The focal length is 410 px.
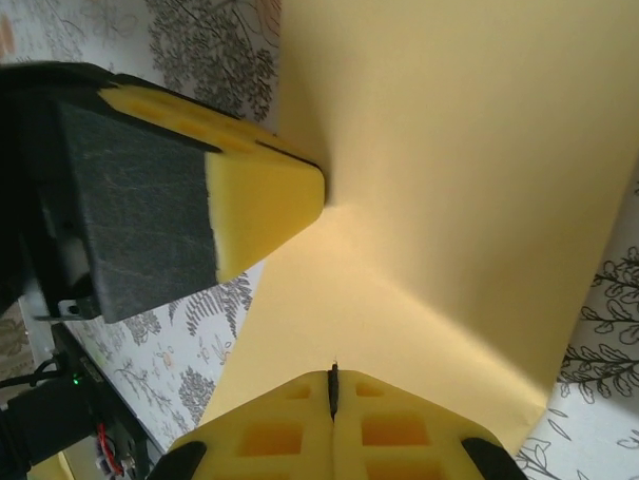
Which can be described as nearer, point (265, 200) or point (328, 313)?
point (265, 200)

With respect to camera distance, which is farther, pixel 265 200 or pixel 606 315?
pixel 265 200

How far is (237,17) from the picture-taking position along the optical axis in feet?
0.442

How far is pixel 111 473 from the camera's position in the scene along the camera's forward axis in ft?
1.404

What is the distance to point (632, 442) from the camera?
8.6 centimetres

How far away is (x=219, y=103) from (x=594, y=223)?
12.7cm

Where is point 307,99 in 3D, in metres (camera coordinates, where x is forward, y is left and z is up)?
(0.123, 0.004, 0.042)

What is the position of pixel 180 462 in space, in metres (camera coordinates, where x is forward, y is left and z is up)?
(0.060, 0.020, -0.032)

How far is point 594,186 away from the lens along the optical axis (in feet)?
0.257

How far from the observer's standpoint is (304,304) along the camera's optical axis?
151 millimetres

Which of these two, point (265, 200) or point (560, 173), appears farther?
point (265, 200)

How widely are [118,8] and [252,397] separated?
191 millimetres

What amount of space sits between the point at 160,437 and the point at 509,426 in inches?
11.43

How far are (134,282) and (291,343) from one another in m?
0.073

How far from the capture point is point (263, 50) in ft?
0.429

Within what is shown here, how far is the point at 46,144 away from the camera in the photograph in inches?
3.72

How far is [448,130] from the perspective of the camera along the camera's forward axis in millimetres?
96

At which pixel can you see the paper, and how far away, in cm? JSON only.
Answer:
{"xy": [462, 161], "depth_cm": 9.5}
